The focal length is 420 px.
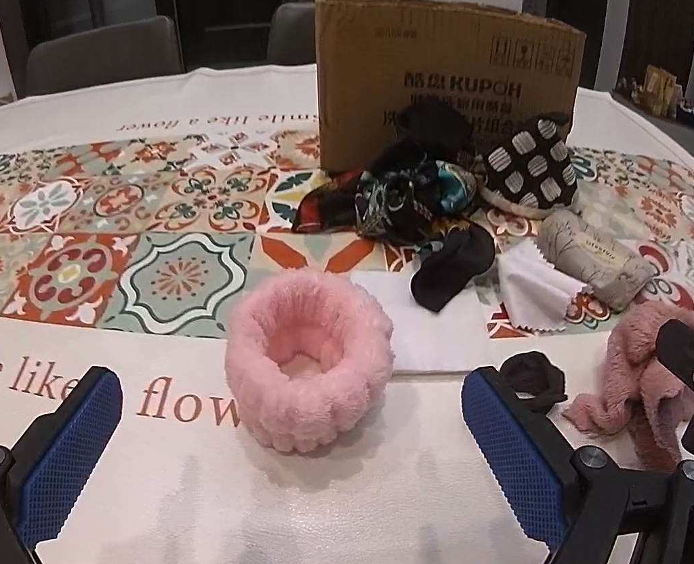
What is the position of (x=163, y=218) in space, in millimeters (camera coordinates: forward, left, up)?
(312, 148, 51)

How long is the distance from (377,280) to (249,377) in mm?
127

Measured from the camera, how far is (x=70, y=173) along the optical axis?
1.209 ft

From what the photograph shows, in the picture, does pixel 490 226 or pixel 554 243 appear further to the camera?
pixel 490 226

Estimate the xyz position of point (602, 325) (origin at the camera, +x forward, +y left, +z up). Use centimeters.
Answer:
(24.2, -17.4, -3.2)

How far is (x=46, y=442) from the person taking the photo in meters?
0.067

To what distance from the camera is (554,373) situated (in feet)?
0.654

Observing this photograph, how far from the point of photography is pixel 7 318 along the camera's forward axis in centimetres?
22.1

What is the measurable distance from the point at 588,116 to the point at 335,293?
59.7cm

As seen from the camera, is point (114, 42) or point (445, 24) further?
point (114, 42)

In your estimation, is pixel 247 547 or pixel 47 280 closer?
pixel 247 547

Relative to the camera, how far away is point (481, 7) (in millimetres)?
371

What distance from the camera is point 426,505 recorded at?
0.544 ft

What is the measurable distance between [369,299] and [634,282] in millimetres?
200

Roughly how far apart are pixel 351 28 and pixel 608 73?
9.206 ft

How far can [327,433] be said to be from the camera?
0.526ft

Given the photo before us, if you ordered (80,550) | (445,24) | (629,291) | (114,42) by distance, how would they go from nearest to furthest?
1. (80,550)
2. (629,291)
3. (445,24)
4. (114,42)

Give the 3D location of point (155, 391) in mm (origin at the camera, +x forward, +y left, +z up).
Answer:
(199, 99, -60)

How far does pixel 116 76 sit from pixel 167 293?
660 millimetres

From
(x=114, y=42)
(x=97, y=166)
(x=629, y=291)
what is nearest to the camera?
(x=629, y=291)

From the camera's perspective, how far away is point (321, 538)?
0.153 m

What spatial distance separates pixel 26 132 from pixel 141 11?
1.199 meters

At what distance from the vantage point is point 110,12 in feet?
4.082
